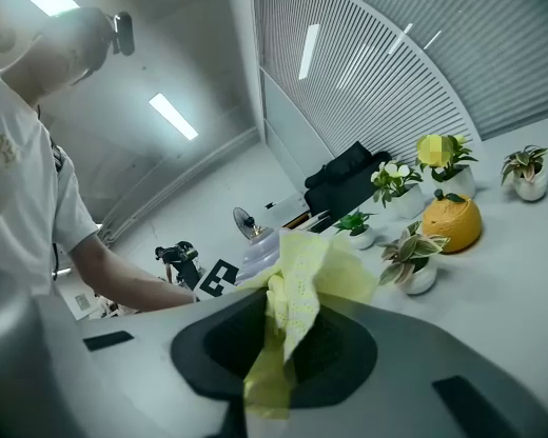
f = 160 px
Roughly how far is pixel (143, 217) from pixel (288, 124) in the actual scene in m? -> 4.28 m
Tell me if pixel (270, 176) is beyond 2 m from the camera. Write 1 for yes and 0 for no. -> 1
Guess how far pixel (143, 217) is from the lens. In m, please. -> 3.61 m
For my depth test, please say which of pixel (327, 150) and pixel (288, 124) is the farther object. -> pixel (288, 124)
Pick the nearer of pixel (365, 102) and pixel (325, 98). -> pixel (365, 102)
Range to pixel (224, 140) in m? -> 3.32 m
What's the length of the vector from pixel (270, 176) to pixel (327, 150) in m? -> 2.28 m
